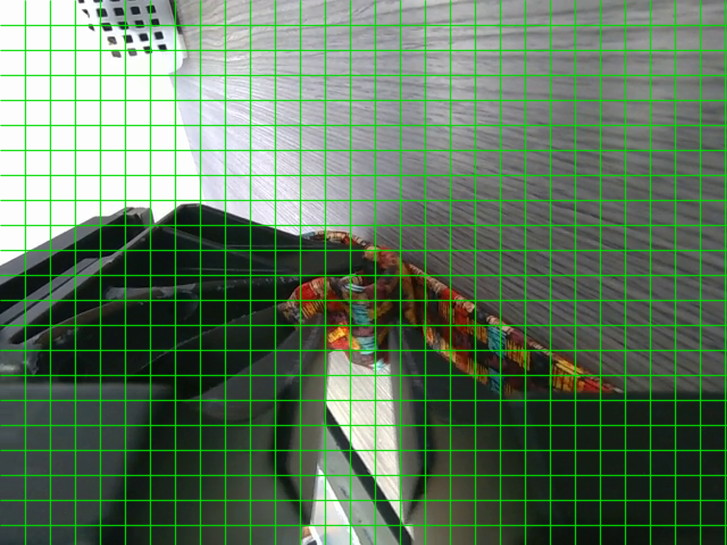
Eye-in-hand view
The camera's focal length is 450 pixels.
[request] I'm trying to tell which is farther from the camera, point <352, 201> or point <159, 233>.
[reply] Point <352, 201>.
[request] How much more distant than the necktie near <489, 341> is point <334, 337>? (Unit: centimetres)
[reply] ~2.5 centimeters.
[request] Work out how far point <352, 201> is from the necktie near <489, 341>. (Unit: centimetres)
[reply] ~9.0 centimeters.
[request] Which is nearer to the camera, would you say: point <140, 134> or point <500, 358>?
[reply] Point <500, 358>.
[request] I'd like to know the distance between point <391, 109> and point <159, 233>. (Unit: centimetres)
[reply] ~8.8 centimeters.
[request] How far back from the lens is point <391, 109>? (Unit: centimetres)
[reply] ~14.2 centimeters.
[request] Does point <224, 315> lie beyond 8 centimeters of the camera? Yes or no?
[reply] Yes.
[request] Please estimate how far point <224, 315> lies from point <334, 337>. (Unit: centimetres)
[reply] ~3.7 centimeters.
